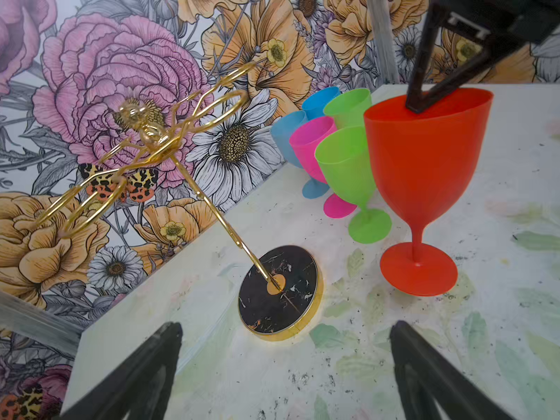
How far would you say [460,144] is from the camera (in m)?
0.160

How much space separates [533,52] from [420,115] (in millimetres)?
552

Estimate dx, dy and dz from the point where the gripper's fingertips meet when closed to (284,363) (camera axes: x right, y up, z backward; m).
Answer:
(0.005, -0.152, -0.242)

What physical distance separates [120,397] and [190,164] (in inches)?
24.58

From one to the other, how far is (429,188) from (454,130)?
0.044m

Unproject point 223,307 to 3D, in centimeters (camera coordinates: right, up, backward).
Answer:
(-10.8, -17.2, -45.9)

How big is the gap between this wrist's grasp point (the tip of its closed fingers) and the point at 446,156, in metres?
0.159

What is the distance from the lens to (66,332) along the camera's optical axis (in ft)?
2.089

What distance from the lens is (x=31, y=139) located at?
1.595 feet

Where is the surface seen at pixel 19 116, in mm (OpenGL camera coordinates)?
(-506, 171, -465)

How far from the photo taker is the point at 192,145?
0.619 metres

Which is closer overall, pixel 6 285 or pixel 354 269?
pixel 354 269

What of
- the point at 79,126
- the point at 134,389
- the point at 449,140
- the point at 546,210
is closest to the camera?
the point at 134,389

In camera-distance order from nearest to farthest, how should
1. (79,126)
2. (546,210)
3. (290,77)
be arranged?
(546,210), (79,126), (290,77)

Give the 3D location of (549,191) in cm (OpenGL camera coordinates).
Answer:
(37.0, 2.4, -31.5)

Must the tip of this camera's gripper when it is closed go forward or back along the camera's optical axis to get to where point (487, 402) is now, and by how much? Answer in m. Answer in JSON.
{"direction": "back", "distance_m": 0.035}

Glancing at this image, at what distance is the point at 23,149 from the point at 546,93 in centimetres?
102.1

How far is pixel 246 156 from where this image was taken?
27.24 inches

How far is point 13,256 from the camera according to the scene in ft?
1.784

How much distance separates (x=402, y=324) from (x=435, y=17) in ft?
0.625

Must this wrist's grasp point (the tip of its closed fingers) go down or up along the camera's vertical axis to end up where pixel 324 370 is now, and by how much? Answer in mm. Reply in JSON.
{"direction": "down", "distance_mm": 144}

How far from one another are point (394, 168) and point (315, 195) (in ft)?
1.198

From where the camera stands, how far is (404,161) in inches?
6.91

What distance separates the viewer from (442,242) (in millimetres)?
340

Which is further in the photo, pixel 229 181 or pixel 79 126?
pixel 229 181

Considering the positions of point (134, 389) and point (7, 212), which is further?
point (7, 212)

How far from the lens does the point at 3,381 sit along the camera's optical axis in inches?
19.35
